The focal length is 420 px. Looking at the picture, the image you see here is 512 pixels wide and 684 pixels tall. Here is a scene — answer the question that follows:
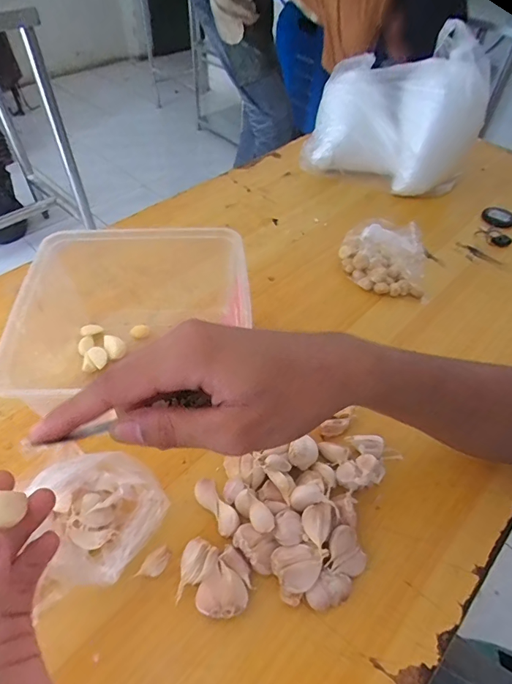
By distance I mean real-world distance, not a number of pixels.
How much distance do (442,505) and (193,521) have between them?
216 millimetres

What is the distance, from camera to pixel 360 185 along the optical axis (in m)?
0.665

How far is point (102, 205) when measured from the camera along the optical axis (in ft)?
6.607

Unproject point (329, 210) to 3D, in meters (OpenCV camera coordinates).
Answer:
(0.110, -0.197, 0.629)

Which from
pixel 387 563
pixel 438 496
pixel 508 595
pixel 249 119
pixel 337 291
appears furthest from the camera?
pixel 249 119

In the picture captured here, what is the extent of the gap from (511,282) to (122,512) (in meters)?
0.561

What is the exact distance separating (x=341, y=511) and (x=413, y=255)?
10.56 inches

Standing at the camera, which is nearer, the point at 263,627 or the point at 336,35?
the point at 263,627

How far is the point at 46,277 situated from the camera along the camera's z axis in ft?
1.325

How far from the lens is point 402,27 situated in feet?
3.485

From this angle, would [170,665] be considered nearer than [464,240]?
Yes

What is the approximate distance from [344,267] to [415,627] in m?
0.386

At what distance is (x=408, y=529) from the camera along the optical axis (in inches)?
13.88

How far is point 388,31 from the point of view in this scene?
114.9 centimetres

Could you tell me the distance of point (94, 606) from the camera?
0.308m

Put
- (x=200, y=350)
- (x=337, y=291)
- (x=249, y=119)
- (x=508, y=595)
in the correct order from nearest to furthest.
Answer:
(x=200, y=350)
(x=337, y=291)
(x=508, y=595)
(x=249, y=119)

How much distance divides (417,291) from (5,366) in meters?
0.445

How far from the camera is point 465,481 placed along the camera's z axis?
1.249 ft

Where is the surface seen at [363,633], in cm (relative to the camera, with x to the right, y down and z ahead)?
(7.8, 21.1, 30.4)

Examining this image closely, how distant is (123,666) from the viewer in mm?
287

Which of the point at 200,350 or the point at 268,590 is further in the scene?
the point at 268,590

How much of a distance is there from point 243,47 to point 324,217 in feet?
2.862

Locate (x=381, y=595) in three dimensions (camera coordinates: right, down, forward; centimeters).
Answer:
(9.6, 19.3, 32.0)
